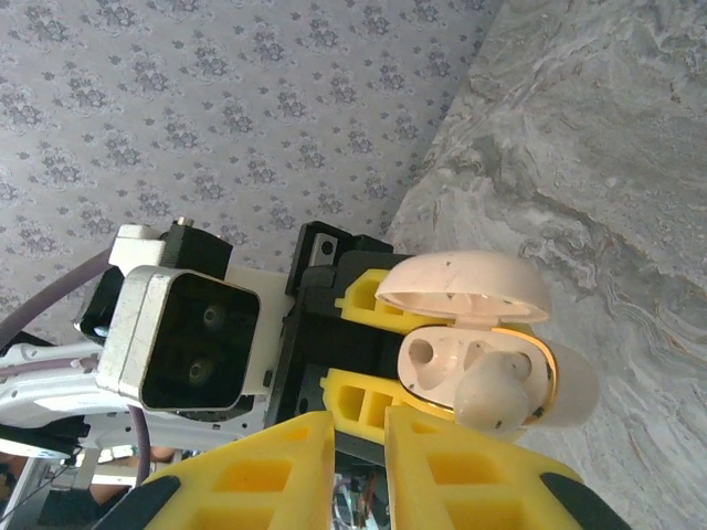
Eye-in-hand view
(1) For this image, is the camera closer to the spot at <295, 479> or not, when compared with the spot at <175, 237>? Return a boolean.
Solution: true
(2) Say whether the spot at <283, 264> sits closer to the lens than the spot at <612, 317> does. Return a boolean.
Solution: false
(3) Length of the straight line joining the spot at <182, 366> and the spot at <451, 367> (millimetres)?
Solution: 78 millimetres
